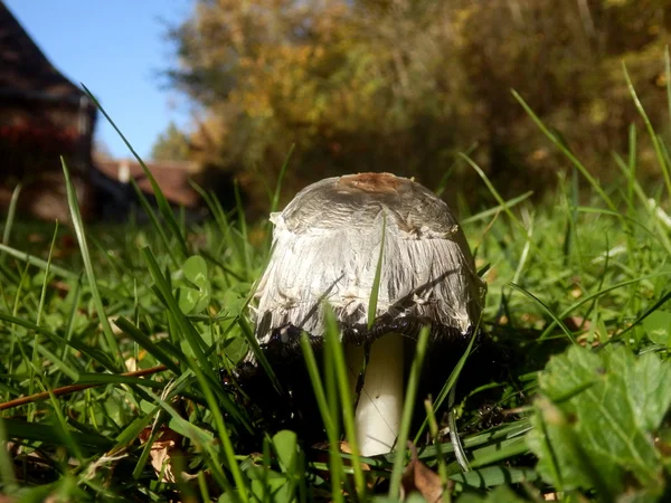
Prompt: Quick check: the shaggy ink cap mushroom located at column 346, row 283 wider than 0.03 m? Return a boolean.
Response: true

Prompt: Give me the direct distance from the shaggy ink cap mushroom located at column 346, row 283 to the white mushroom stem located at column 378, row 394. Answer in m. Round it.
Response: 0.05 m

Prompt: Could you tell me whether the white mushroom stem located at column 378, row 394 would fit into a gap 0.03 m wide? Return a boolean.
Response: true

